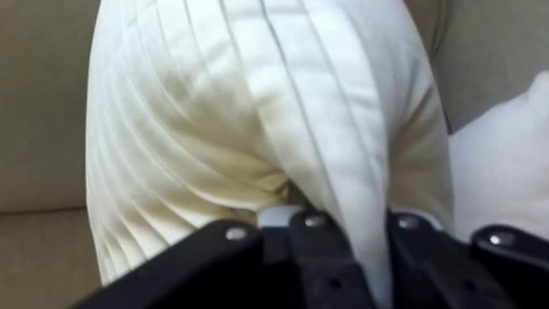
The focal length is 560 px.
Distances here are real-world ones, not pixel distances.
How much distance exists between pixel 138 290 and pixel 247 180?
5.4cm

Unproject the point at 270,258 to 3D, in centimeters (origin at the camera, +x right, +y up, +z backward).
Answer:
(-0.1, -2.3, -12.4)

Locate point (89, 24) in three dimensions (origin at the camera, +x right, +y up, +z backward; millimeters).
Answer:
(-147, 103, -434)

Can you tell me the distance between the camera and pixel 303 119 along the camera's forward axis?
0.425ft

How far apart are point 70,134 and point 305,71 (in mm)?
416

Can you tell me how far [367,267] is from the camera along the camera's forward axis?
0.423 feet

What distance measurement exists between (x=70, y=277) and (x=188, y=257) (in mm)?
498

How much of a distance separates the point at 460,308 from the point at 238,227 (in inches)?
1.87

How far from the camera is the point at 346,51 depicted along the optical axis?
141mm

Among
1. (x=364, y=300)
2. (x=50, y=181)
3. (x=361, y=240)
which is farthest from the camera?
(x=50, y=181)

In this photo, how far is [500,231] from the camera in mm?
129

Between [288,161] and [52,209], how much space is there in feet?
1.757

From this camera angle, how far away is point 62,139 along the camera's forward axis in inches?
19.90

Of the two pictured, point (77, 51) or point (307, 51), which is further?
point (77, 51)

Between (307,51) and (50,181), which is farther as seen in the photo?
(50,181)

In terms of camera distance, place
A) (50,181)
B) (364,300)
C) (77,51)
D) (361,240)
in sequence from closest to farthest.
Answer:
1. (364,300)
2. (361,240)
3. (77,51)
4. (50,181)

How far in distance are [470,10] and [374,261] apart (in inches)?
20.95

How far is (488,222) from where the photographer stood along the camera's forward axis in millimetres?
326

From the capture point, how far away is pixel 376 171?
13.3 centimetres

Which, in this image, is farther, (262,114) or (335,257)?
(262,114)

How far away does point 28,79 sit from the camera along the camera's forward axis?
45.9cm

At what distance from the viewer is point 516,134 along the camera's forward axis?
34.1 cm

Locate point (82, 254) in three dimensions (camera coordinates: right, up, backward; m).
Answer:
(-0.200, -0.104, -0.572)
